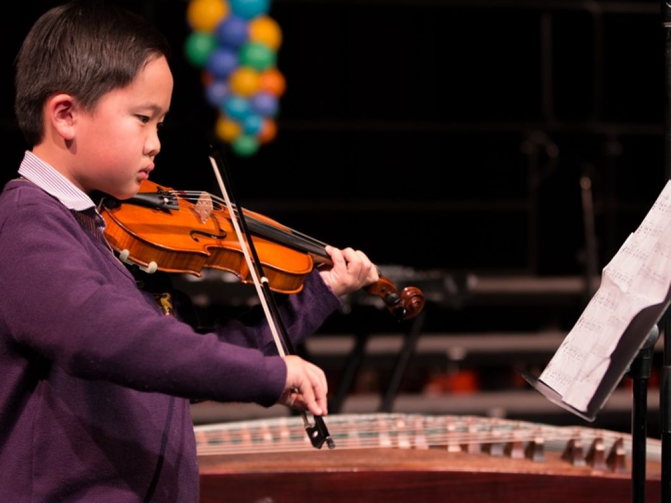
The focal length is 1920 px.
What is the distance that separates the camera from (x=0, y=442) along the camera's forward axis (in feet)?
8.45

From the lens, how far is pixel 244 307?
731cm

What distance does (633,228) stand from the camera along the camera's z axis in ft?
32.4

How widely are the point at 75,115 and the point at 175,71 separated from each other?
6.57 meters

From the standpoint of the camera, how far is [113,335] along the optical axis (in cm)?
223

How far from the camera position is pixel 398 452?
420cm

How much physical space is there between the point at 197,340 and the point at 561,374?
77 centimetres

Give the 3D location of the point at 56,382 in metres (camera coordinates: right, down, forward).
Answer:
(-0.37, 0.17, 2.55)

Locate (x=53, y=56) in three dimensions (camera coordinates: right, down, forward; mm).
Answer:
(-383, -265, 2606)

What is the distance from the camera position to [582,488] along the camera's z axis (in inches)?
155

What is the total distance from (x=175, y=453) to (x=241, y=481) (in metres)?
1.19

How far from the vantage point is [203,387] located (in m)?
2.25

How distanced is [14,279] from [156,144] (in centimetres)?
38

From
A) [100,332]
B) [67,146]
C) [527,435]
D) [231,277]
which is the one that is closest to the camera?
[100,332]

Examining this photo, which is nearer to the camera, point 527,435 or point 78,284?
point 78,284

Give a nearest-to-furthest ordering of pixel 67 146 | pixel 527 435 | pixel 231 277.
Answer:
1. pixel 67 146
2. pixel 527 435
3. pixel 231 277

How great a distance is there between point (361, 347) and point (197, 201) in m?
3.29

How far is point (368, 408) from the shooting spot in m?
7.62

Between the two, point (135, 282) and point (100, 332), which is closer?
point (100, 332)

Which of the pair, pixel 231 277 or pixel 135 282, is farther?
pixel 231 277

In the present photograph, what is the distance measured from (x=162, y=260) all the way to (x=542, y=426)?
166 cm

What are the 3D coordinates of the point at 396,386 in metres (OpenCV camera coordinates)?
(0.20, 0.45, 6.34)

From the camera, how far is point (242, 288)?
598 cm
